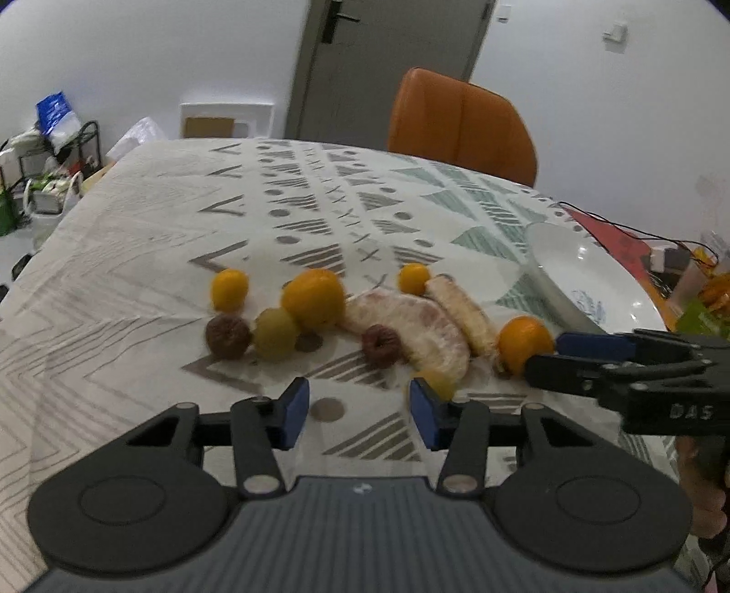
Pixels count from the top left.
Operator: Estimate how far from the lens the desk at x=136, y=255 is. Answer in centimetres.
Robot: Roughly 20.8 centimetres.
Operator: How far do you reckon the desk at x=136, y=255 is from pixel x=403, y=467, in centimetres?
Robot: That's roughly 22.6 centimetres.
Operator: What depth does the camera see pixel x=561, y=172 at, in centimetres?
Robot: It's roughly 102.7 centimetres from the lens.
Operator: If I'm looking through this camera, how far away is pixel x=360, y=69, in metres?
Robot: 1.335 metres or so.
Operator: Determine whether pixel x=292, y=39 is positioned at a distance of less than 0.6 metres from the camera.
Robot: No
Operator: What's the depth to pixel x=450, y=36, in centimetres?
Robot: The depth is 126.4 centimetres.
